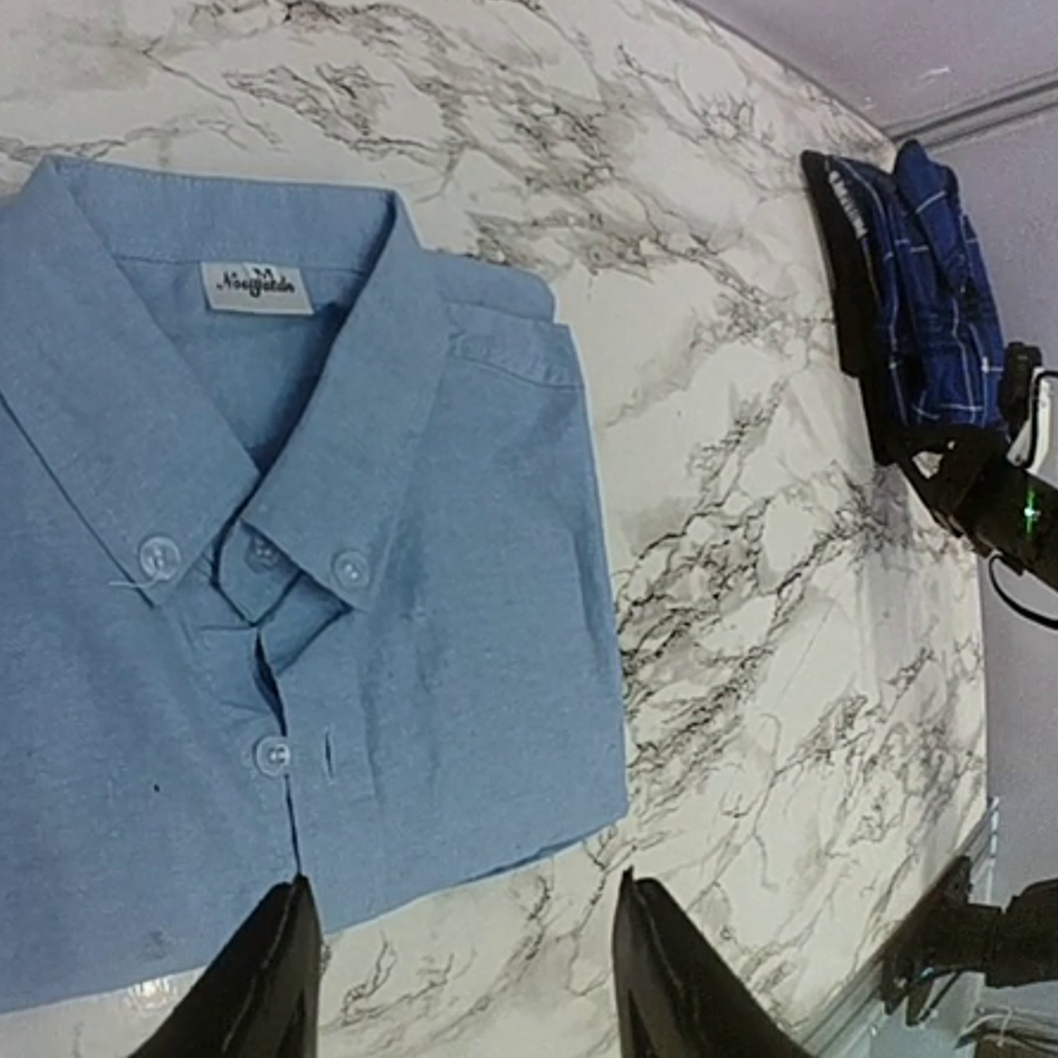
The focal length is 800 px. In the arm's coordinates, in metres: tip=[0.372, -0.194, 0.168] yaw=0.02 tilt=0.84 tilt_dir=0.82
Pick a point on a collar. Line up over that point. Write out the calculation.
Collar: pixel (115, 410)
Spot straight below the gripper: (173, 765)
Gap right in the picture: about -0.017 m
Gap up in the picture: about 0.091 m
Picture right, in the arm's axes = (cos(yaw), sin(yaw)) = (cos(0.02), sin(0.02)) = (1.000, 0.020)
Picture up, in the arm's axes = (-sin(yaw), cos(yaw)) = (-0.020, 1.000)
Move = gap right * picture right + gap up * picture up = -0.017 * (1.000, 0.020) + 0.091 * (-0.020, 1.000) = (-0.019, 0.091) m
Target = tip + move = (0.372, -0.194) + (-0.019, 0.091) = (0.353, -0.103) m
Distance to move = sqrt((-0.019)^2 + 0.091^2) = 0.093 m
Lined up before the move (within 0.02 m)? 0.093 >= 0.02, so no
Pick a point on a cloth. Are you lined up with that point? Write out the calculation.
Cloth: pixel (193, 605)
Spot straight below the gripper: (173, 765)
Gap right in the picture: about 0.011 m
Gap up in the picture: about 0.042 m
Picture right, in the arm's axes = (cos(yaw), sin(yaw)) = (cos(0.02), sin(0.02)) = (1.000, 0.020)
Picture up, in the arm's axes = (-sin(yaw), cos(yaw)) = (-0.020, 1.000)
Move = gap right * picture right + gap up * picture up = 0.011 * (1.000, 0.020) + 0.042 * (-0.020, 1.000) = (0.010, 0.042) m
Target = tip + move = (0.372, -0.194) + (0.010, 0.042) = (0.382, -0.152) m
Distance to move = sqrt(0.010^2 + 0.042^2) = 0.043 m
Lined up (within 0.02 m)? 0.043 >= 0.02, so no
